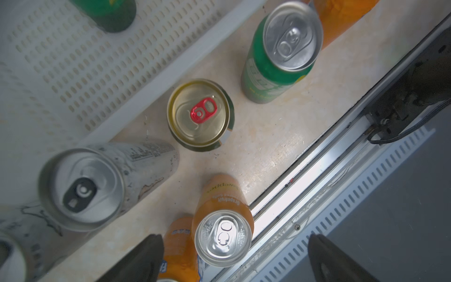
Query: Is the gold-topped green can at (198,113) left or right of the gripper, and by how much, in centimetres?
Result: left: 2.7cm
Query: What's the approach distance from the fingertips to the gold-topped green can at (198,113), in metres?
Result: 0.071m
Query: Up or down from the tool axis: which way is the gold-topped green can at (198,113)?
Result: up
